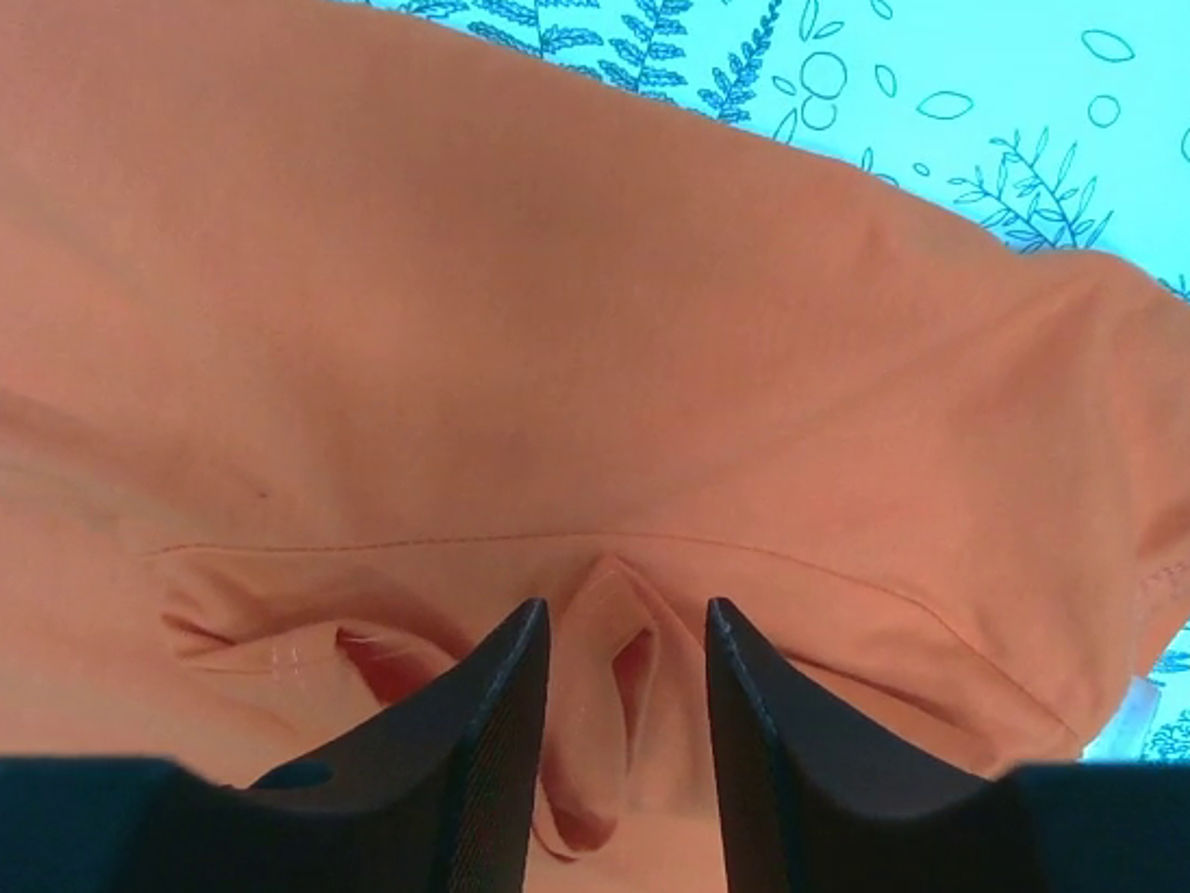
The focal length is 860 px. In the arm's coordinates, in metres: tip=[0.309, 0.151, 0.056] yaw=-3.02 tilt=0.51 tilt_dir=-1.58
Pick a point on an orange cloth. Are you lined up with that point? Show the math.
Orange cloth: at (363, 329)
Where the gripper would land: (615, 539)
Offset right in the picture ≈ -0.049 m
Offset up in the picture ≈ 0.044 m
Picture right, in the arm's axes = (cos(yaw), sin(yaw)) = (cos(-3.02), sin(-3.02)) = (-0.993, -0.121)
Picture up, in the arm's axes = (-sin(yaw), cos(yaw)) = (0.121, -0.993)
Move = offset right × picture right + offset up × picture up = -0.049 × (-0.993, -0.121) + 0.044 × (0.121, -0.993) = (0.054, -0.038) m
New position = tip + move = (0.309, 0.151) + (0.054, -0.038) = (0.363, 0.113) m
Length of the move = √(0.054² + (-0.038)²) = 0.066 m
Lined up (within 0.02 m)? 0.066 ≥ 0.02, so no
